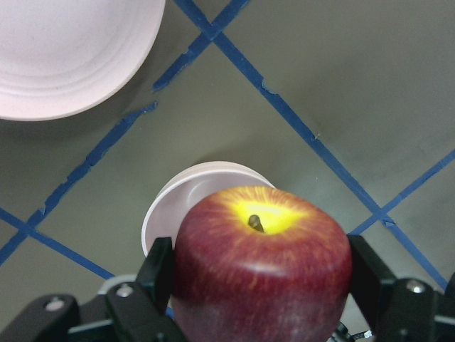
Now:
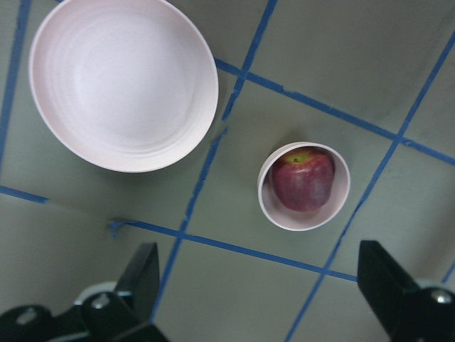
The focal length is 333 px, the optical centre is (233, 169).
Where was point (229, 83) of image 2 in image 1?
[184, 36]
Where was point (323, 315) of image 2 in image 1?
out of view
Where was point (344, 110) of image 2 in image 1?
[331, 149]
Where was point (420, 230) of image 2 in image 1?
[354, 330]
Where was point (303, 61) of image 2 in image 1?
[306, 55]
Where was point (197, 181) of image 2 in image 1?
[83, 164]
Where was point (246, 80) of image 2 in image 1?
[212, 44]
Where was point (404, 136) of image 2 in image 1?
[388, 214]
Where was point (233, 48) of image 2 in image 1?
out of view
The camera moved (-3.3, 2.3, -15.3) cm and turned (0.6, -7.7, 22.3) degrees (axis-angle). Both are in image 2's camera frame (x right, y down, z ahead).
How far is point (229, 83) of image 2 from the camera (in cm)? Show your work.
Match in image 1: (184, 36)
Lens distortion: small
Without the rotation = (184, 36) rotated by (-0.6, 7.7, -22.3) degrees = (183, 62)
Parallax in x = 183 - 229 = -46 px
Pixels from centre = 183 - 233 = -50 px
Depth = (focal length * move right - pixels from centre * move ahead) / parallax = (333 * (-3.3) - (-50) * (-15.3)) / (-46) = (-1098.9 - 765) / (-46) = -1863.9 / (-46) = 40.5 cm
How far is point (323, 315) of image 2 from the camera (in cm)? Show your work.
Match in image 1: out of view, so can't triangulate
Depth by eye ~ 58.0 cm
